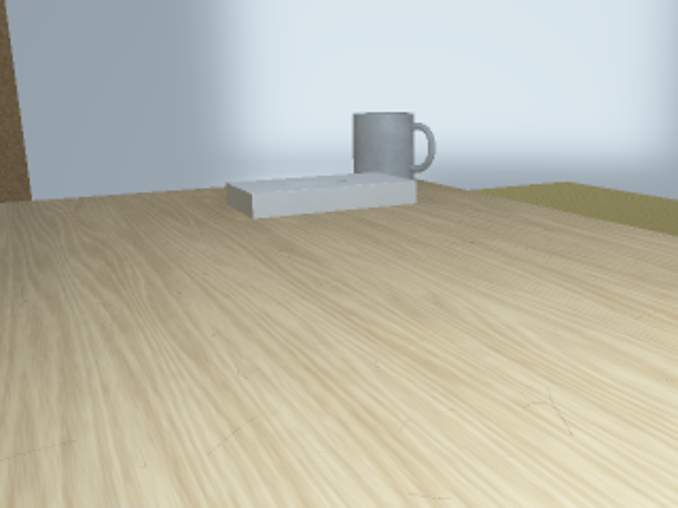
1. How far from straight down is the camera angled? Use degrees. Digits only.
76
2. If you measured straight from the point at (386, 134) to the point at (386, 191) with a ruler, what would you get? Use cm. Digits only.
16.5
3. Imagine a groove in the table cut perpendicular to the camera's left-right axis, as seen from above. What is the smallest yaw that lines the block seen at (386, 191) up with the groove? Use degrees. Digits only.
67
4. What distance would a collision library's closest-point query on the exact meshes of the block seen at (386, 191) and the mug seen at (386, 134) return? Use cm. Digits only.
4.4
